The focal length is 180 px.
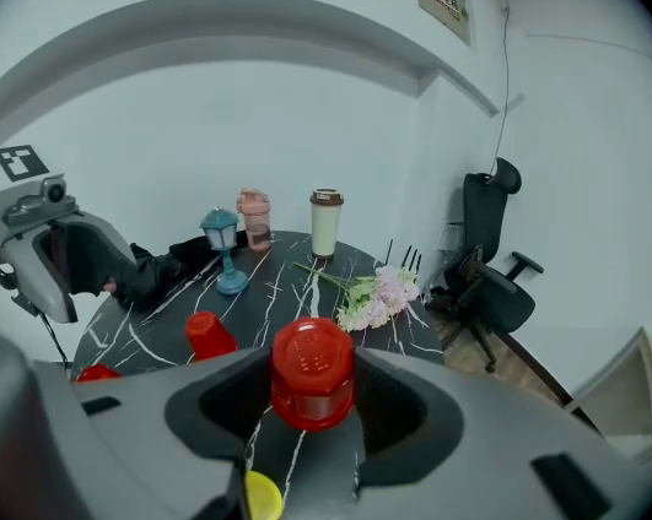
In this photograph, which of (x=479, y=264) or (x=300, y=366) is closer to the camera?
(x=300, y=366)

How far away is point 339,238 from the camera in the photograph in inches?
35.66

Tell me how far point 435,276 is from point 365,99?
125.1 cm

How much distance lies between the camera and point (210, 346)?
22.3 cm

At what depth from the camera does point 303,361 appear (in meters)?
0.102

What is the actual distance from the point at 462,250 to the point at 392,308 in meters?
0.892

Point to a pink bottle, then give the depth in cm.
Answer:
[254, 216], 50.1 cm

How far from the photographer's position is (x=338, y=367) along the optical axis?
0.101m

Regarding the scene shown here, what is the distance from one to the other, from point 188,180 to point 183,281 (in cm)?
34.8

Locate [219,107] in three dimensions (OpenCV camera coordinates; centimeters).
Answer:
(-32.5, -48.2, 42.5)

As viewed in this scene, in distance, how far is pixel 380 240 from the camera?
1028 mm

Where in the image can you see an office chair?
(497, 279)

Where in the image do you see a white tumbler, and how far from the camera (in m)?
(324, 221), 0.477 m

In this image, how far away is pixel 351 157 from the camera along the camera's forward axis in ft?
2.348

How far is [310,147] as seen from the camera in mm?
626

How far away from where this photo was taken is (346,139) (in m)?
0.666

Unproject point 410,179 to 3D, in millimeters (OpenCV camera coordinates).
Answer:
(441, -412, 877)

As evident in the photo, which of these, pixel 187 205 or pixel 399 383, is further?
pixel 187 205

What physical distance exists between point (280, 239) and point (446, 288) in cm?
133.8

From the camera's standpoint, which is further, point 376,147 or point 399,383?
point 376,147
